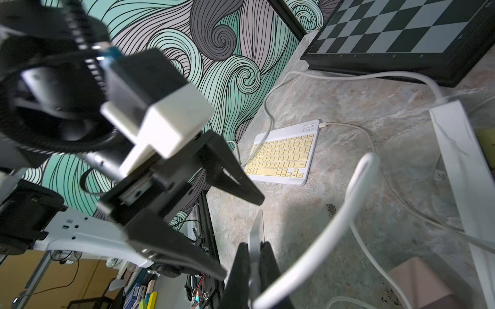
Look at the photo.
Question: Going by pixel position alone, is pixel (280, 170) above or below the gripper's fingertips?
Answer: above

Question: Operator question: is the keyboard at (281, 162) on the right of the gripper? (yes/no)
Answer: yes

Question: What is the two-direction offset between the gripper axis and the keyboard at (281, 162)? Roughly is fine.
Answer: right by 0.07 m and down by 0.12 m

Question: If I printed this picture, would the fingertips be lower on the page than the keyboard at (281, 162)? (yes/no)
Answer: yes

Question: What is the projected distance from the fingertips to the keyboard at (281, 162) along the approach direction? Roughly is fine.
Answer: approx. 0.31 m

